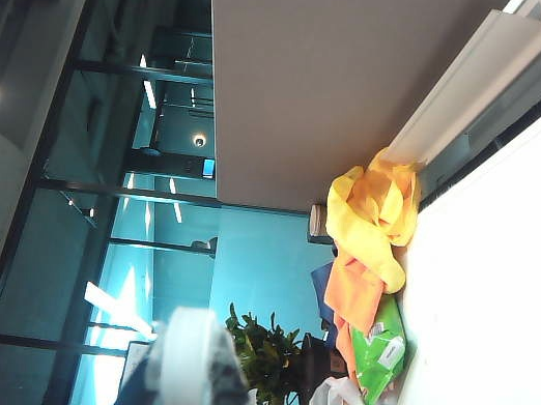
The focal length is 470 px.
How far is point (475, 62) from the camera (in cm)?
53.8
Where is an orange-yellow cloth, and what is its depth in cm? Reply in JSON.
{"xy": [372, 203], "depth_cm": 82.2}
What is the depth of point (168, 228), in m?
4.822
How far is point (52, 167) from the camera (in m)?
3.709
